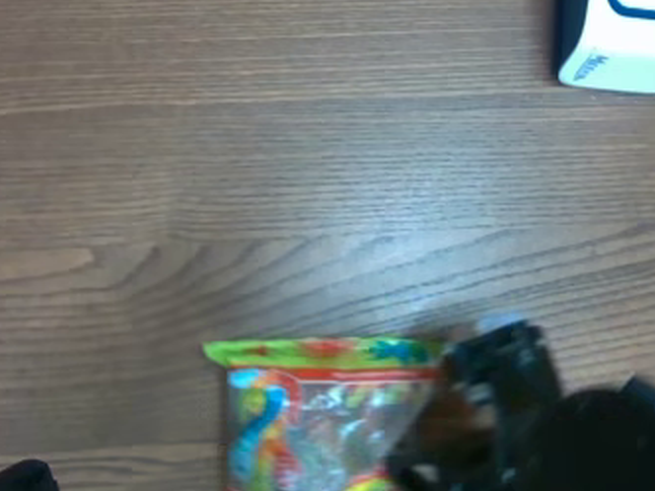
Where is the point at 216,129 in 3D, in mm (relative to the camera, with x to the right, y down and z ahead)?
(-70, -74, 424)

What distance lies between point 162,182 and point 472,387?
234 mm

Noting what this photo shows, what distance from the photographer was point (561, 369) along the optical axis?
0.413m

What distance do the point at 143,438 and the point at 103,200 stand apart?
151 millimetres

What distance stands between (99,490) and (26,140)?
221 mm

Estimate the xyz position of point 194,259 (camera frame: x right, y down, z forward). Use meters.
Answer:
(-0.083, 0.009, 0.415)

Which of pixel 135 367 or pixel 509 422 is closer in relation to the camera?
pixel 509 422

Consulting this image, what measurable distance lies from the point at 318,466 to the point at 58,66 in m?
0.297

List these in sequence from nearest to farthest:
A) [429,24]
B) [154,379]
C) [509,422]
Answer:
1. [509,422]
2. [154,379]
3. [429,24]

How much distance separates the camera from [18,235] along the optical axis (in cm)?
41.3

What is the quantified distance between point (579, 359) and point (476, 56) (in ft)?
0.714

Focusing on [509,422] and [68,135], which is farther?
[68,135]

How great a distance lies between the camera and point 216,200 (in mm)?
419

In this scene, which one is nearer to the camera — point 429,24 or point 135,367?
point 135,367

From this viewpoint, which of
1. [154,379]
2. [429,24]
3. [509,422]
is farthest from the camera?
[429,24]

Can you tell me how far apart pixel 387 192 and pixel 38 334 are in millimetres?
235

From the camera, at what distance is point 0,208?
0.415 meters

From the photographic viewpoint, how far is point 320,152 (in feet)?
1.391

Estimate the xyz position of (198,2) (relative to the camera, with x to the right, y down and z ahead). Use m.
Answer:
(-0.083, -0.157, 0.432)

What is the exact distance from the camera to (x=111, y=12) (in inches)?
16.92

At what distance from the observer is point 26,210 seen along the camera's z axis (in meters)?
0.415

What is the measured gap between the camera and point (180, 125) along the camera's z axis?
42.3 cm

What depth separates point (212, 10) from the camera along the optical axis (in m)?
0.432
